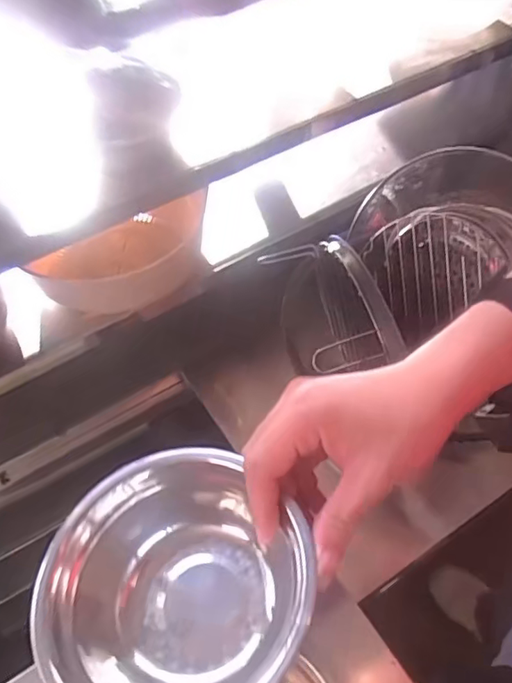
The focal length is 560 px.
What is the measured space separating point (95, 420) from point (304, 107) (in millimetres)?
524

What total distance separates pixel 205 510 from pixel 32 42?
43.7 cm

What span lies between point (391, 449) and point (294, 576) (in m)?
0.090

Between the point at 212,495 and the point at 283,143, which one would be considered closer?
the point at 212,495

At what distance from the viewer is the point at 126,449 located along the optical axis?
86.2cm

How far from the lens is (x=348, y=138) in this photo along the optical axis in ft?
2.956

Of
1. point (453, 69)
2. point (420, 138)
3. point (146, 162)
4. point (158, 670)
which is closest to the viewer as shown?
point (158, 670)

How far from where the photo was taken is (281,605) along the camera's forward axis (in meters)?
0.293

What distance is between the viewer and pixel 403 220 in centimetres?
64.8

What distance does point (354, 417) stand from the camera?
0.967 ft

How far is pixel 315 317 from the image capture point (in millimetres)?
845

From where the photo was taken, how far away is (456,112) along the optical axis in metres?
1.061

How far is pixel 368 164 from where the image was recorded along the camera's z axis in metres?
0.876

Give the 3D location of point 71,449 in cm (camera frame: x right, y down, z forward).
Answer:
(-26.0, 16.2, 81.5)

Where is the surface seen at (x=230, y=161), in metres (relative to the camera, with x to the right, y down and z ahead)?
(-0.023, -0.192, 0.629)

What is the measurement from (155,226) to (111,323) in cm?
17.8

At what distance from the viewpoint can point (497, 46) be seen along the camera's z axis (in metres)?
0.748

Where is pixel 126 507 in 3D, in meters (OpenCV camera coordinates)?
(-0.076, 0.103, 0.336)

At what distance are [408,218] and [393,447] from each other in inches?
16.48

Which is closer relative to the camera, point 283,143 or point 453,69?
point 283,143

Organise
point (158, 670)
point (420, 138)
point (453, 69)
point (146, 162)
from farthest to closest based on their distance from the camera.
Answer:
point (420, 138)
point (453, 69)
point (146, 162)
point (158, 670)

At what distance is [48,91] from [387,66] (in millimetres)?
436

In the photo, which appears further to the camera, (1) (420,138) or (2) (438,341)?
(1) (420,138)
